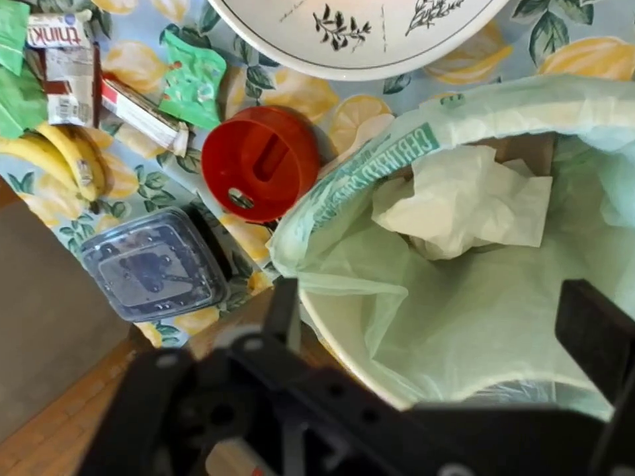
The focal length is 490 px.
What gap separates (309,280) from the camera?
0.378 metres

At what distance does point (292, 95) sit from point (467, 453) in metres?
0.513

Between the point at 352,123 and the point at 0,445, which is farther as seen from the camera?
the point at 0,445

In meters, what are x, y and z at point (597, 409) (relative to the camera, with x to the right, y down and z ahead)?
(0.176, 0.108, 0.296)

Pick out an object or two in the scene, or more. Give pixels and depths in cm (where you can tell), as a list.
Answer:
- clear plastic box (154,264)
- red container (260,166): 59.5 cm

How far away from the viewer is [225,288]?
665 mm

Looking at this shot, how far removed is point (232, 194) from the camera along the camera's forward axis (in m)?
0.589

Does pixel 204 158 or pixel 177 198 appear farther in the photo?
pixel 177 198

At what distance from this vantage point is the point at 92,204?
0.749 m

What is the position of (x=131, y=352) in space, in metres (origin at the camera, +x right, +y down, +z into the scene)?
(-0.539, 0.331, 1.438)

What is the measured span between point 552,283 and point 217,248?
1.482 ft

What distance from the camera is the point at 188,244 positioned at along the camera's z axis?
637 mm

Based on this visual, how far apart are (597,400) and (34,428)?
1.341 metres

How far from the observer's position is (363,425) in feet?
0.271

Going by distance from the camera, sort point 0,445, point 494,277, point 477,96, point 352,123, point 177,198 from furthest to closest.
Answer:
point 0,445
point 177,198
point 352,123
point 494,277
point 477,96

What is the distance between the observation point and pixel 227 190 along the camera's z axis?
1.918 feet

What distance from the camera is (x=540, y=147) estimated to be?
44.9 cm

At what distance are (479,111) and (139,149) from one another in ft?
1.580
